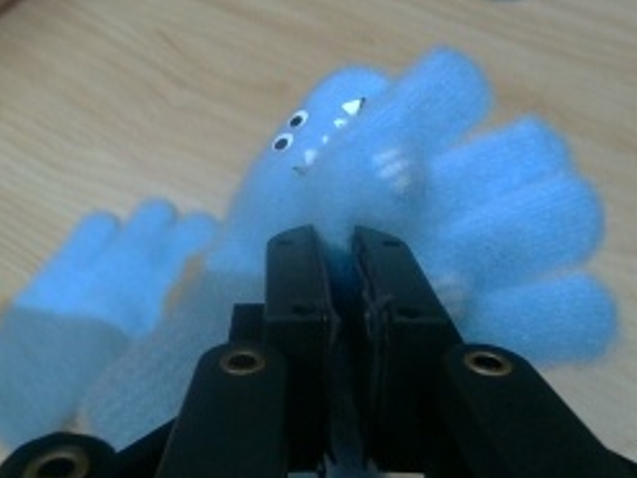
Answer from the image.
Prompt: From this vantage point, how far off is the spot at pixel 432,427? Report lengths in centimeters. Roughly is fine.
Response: 8 cm from the camera.

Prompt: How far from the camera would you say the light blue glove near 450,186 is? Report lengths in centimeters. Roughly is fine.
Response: Its depth is about 12 cm.

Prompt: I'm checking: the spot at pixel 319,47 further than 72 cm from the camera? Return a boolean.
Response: false

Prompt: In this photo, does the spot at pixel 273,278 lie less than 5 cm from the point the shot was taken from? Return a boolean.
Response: false

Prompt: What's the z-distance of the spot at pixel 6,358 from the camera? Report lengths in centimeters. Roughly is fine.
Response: The depth is 22 cm.

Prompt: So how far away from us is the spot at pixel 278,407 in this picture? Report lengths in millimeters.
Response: Its depth is about 64 mm.

